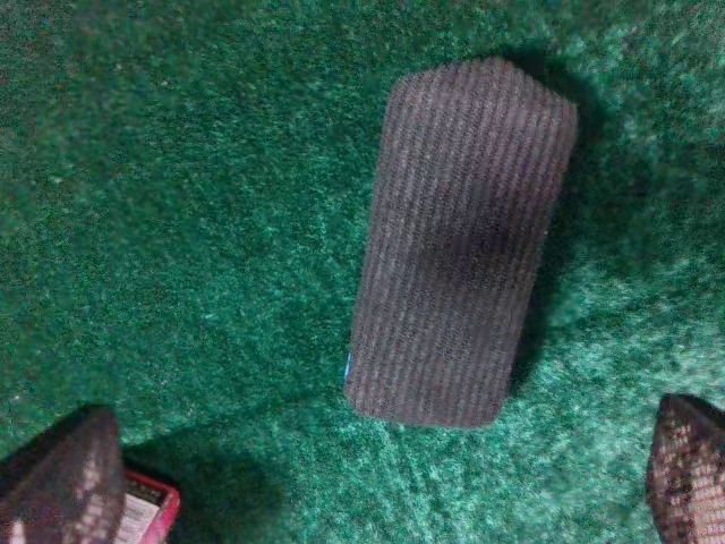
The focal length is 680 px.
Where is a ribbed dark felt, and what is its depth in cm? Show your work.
Position in the image: (479, 138)
Edges: (426, 423), (492, 59)
Span in pixels = √((492 - 426)² + (423 - 59)²) = 370 px
True span ≈ 11.7 cm
Depth = focal length · true span / span in pixels = 680 · 11.7 / 370 = 21.5 cm
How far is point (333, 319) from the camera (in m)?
0.251
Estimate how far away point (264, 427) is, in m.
0.268
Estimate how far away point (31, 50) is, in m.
0.233
